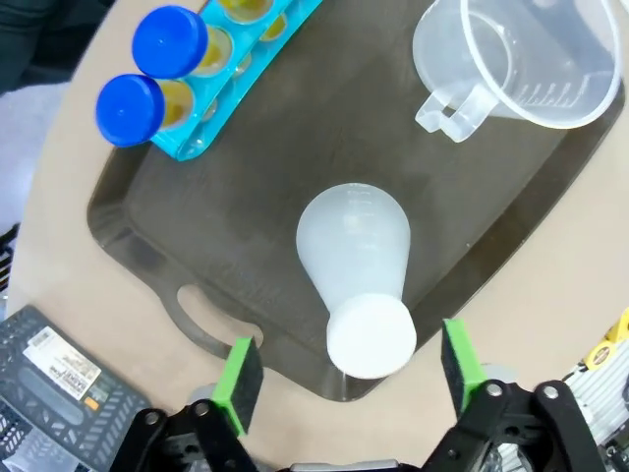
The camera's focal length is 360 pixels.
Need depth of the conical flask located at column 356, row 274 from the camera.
168 mm

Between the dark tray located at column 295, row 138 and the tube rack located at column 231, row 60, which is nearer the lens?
the tube rack

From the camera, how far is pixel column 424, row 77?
215 mm

